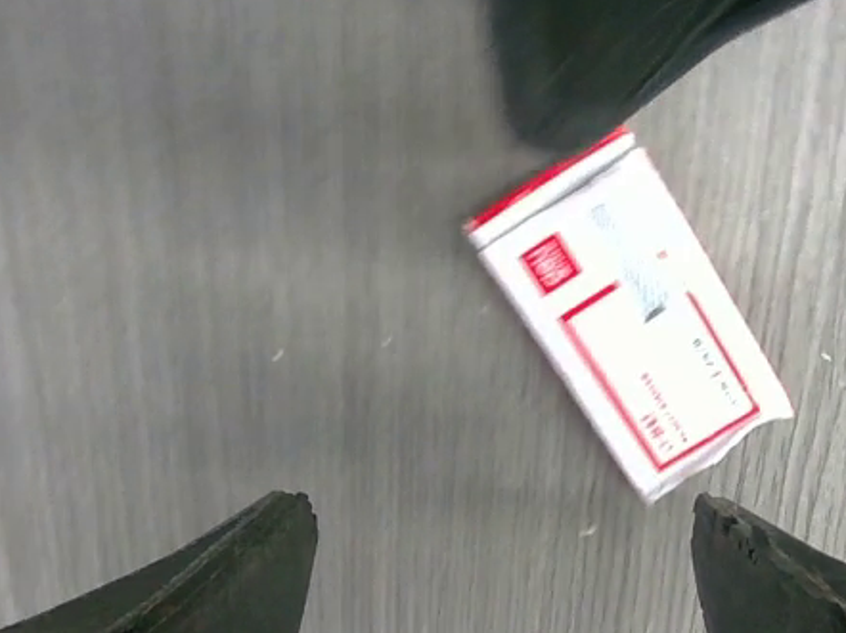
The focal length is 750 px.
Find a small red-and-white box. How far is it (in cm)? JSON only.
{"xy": [630, 322], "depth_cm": 15.8}
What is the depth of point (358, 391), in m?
0.175
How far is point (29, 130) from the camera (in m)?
0.159
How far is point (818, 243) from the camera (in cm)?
16.4
